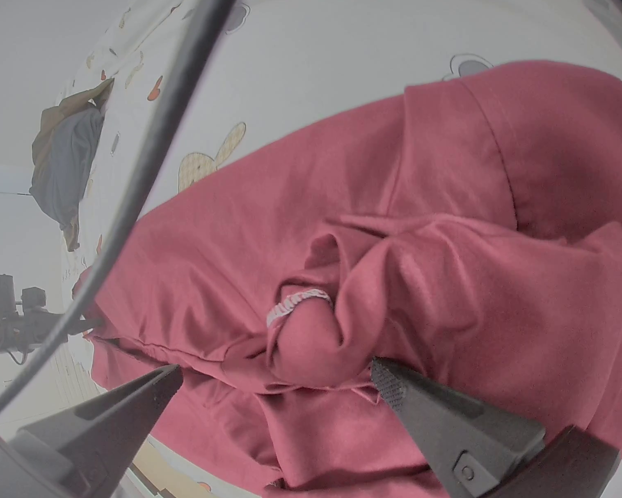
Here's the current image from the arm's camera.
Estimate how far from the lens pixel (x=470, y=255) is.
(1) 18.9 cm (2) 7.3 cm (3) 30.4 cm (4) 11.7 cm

(2) 7.3 cm

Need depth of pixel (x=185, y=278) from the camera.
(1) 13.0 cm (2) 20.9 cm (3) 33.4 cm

(1) 13.0 cm

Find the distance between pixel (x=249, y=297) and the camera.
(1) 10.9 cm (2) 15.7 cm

(1) 10.9 cm

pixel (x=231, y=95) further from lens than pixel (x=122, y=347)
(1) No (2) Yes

(1) No

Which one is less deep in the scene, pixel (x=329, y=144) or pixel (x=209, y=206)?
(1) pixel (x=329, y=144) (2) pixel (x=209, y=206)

(1) pixel (x=329, y=144)

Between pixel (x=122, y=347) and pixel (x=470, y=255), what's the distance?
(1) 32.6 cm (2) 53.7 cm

(1) 32.6 cm

